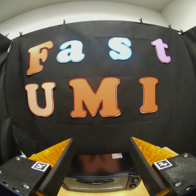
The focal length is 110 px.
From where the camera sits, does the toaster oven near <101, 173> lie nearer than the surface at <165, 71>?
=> Yes.
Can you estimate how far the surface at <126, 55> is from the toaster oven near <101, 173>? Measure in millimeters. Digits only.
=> 845
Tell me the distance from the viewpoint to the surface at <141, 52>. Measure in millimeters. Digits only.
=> 743
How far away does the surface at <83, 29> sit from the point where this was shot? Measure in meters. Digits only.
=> 0.742
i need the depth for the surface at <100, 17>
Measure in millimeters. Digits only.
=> 784
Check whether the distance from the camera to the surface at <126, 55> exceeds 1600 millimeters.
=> No.
